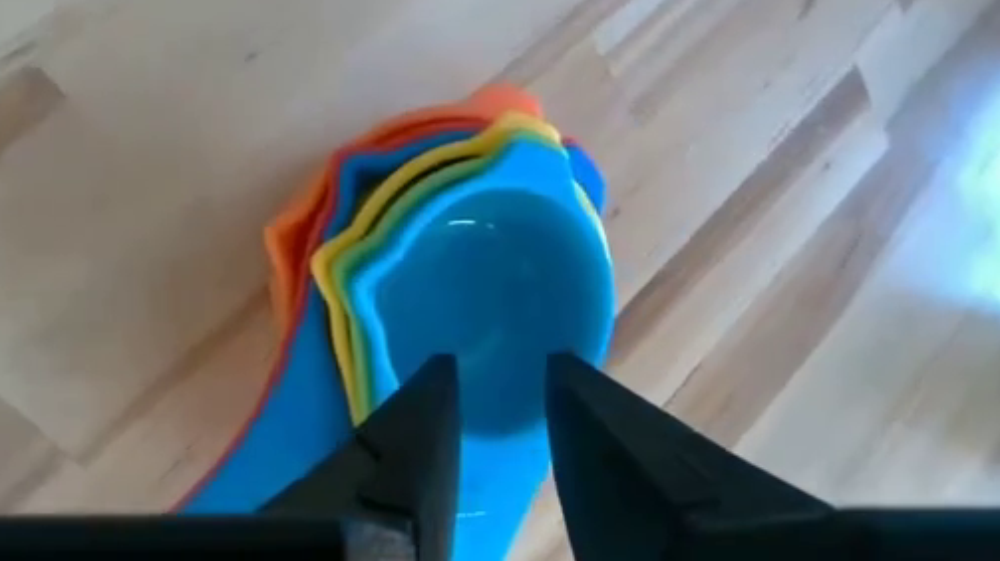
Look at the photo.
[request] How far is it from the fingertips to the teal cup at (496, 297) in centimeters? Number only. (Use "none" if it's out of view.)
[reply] 4.1
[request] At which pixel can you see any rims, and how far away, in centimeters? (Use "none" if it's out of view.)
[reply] (486, 434), 14.3 cm
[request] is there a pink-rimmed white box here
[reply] No
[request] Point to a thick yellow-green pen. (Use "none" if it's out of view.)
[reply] none
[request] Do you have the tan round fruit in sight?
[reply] No
